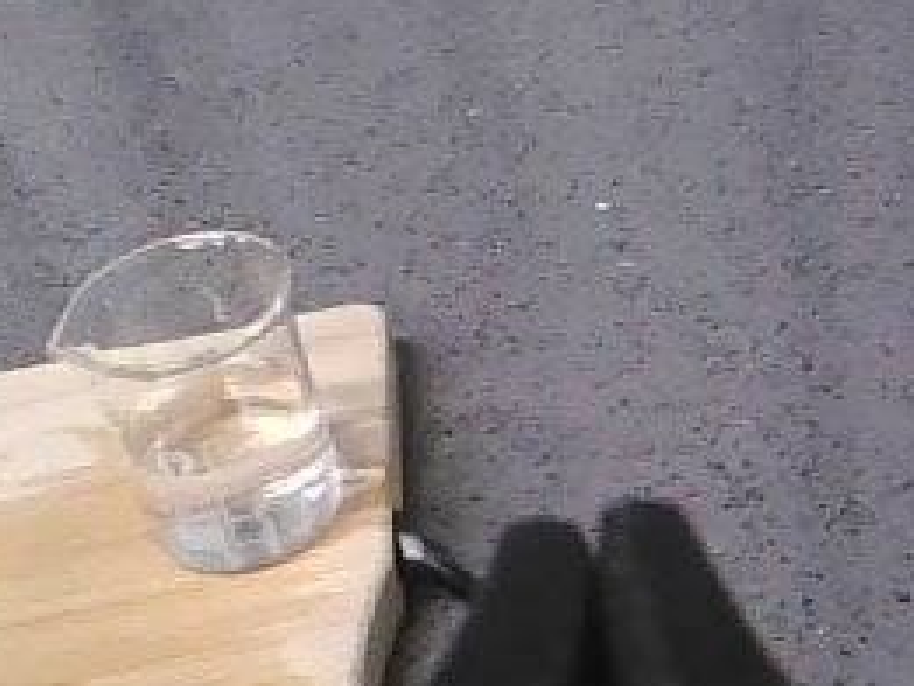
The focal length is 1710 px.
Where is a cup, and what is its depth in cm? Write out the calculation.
Position in the image: (180, 330)
Edges: (153, 242), (234, 568)
Apparent size = √((234 − 153)² + (568 − 242)²) = 336 px
Real size ≈ 7.4 cm
Distance = focal length × real size ÷ apparent size = 1710 × 7.4 ÷ 336 = 37.7 cm
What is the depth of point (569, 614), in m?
0.10
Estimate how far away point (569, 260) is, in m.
0.50
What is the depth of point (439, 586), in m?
0.38
